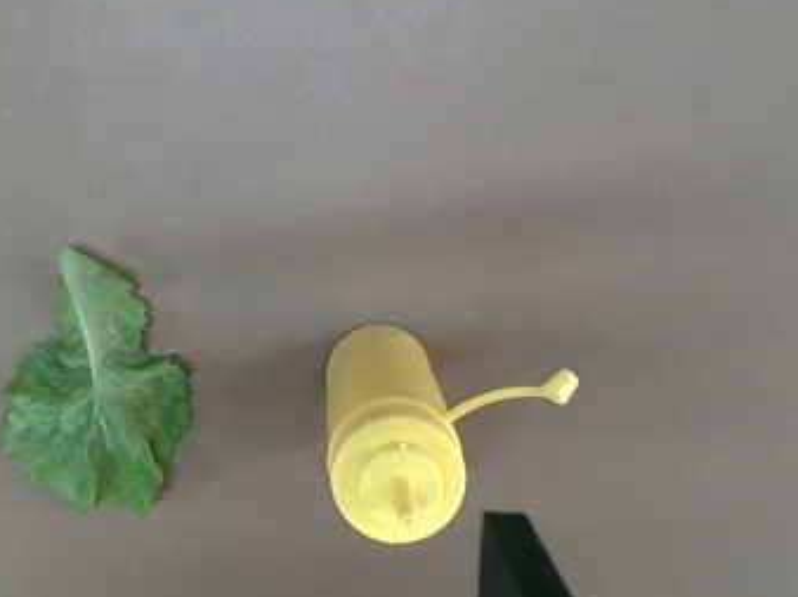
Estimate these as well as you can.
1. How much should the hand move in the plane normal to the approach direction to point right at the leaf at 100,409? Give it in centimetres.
9.9 centimetres to the left; 11.6 centimetres down
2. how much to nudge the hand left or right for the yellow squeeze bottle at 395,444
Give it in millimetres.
64 millimetres to the right
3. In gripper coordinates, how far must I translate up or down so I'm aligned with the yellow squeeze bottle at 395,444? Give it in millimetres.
77 millimetres down
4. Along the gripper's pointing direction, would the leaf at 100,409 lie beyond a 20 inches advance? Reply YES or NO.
NO
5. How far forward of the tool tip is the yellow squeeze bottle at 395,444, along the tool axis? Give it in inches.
9.4 inches
